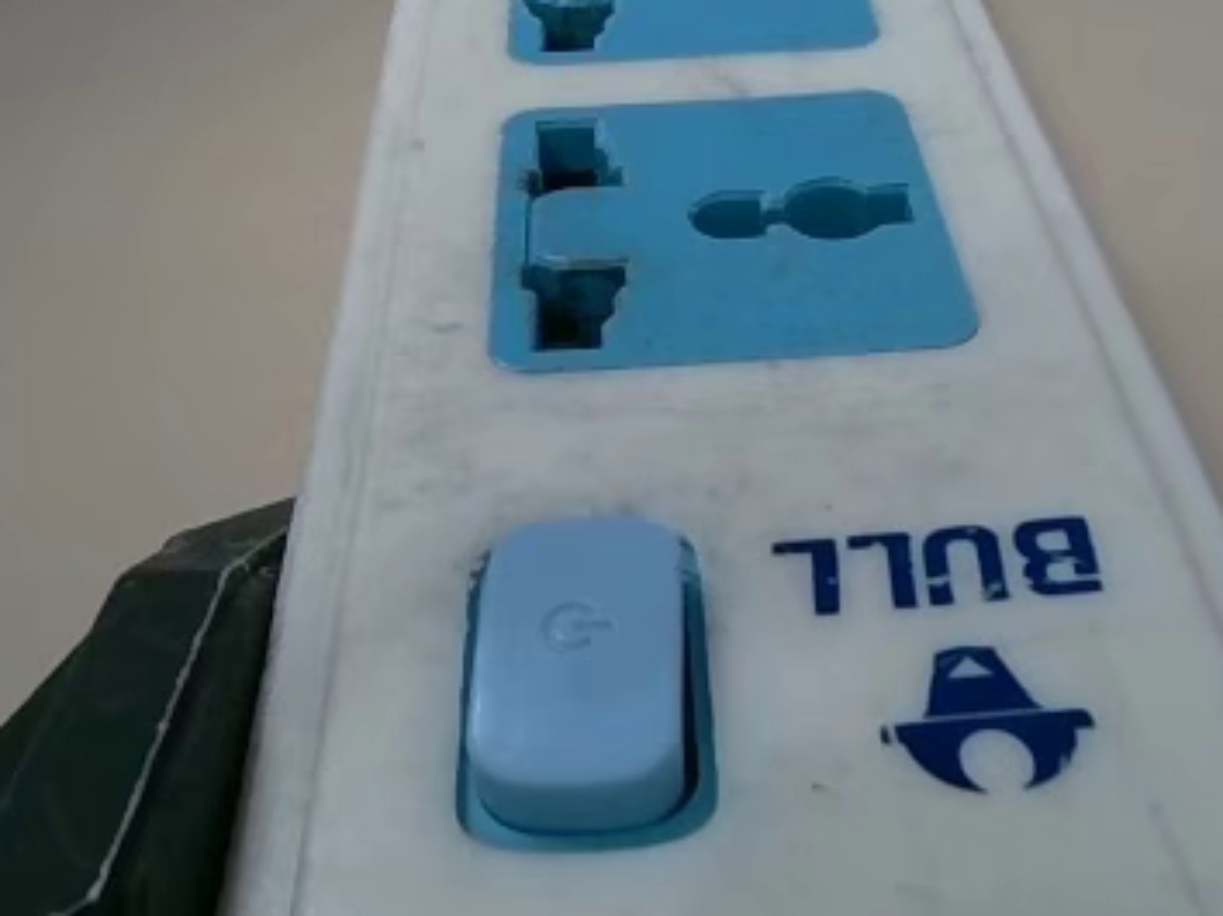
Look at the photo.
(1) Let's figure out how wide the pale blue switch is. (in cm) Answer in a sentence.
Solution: The width of the pale blue switch is 1.0 cm.
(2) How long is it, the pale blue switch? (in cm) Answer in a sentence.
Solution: Judging from the image, the pale blue switch is about 1.6 cm long.
